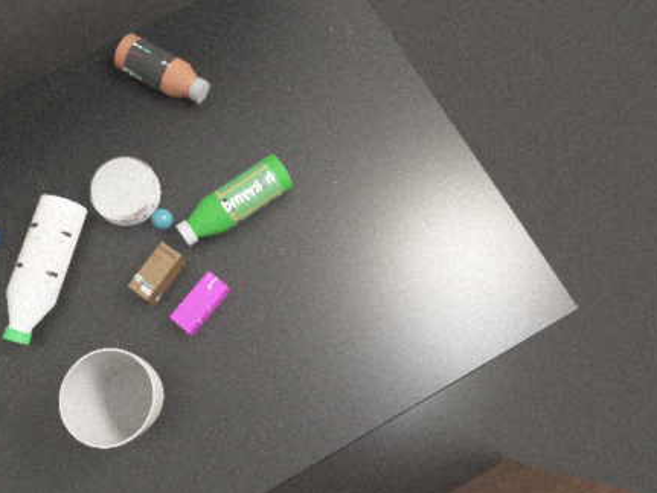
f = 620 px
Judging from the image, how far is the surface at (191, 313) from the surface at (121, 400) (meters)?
0.133 meters.

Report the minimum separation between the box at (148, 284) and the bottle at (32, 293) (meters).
0.084 meters.

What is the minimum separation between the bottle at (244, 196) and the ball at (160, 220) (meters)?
0.012 meters.

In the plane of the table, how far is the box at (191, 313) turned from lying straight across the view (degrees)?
52 degrees.

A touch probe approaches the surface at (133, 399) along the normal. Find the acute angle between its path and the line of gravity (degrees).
0 degrees.

